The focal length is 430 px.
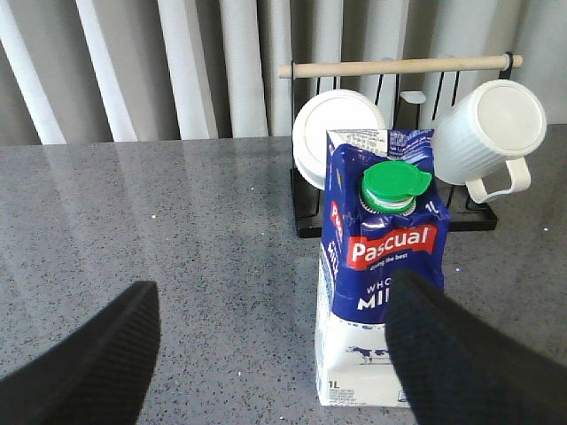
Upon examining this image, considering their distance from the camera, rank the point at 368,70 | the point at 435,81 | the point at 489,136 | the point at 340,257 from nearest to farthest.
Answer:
the point at 340,257
the point at 489,136
the point at 368,70
the point at 435,81

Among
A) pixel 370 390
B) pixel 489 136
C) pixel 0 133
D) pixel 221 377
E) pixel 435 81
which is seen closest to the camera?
pixel 370 390

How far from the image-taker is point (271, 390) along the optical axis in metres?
0.34

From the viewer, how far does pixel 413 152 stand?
252 millimetres

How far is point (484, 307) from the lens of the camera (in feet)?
1.31

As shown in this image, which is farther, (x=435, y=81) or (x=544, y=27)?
(x=544, y=27)

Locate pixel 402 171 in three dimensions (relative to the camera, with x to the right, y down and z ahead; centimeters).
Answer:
(6.5, -1.2, 23.7)

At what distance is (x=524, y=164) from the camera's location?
1.290 feet

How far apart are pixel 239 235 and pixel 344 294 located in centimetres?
25.6

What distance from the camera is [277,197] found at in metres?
0.55

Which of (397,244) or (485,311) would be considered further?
(485,311)

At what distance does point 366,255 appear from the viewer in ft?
0.75

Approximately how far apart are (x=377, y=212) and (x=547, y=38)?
22.37 inches

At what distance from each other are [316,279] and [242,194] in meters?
0.17

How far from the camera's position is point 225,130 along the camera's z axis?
0.70 metres

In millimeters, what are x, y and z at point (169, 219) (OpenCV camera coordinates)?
(-137, 31, 519)

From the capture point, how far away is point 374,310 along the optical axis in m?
0.25

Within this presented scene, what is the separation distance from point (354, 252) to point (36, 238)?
417 millimetres

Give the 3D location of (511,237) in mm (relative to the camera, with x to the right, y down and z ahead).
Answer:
(248, 49, 478)

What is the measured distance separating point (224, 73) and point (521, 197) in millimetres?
438

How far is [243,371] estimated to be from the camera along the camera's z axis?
0.35 meters

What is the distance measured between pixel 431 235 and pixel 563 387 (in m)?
0.18

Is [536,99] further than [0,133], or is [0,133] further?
[0,133]
